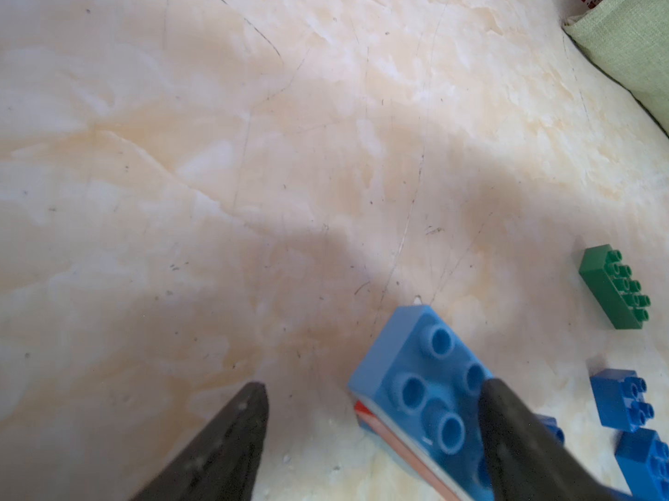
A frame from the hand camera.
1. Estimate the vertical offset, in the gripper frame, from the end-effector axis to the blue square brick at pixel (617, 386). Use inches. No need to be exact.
down: 4in
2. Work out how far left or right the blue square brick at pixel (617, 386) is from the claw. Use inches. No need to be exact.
right: 7in
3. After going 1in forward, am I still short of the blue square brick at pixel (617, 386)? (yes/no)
yes
